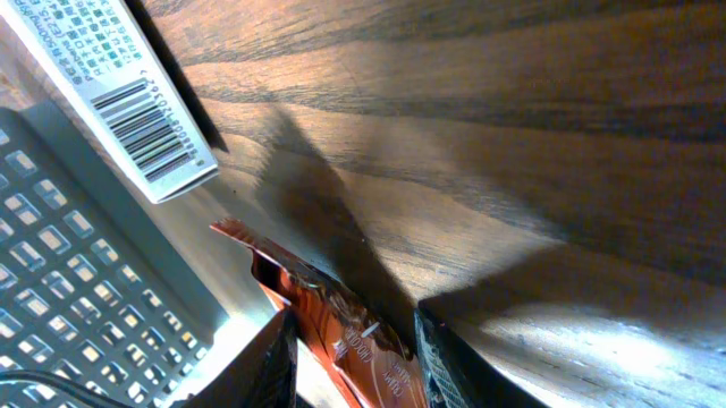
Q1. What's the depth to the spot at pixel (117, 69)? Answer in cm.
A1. Roughly 9.8 cm

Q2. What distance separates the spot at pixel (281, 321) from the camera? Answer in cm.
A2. Roughly 8.4 cm

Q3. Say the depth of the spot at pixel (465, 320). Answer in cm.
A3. Roughly 7.5 cm

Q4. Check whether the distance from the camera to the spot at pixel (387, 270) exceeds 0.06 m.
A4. Yes

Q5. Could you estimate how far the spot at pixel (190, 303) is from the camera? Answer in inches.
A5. Roughly 17.4 in

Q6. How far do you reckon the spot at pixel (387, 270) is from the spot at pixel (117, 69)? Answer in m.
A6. Roughly 0.089 m

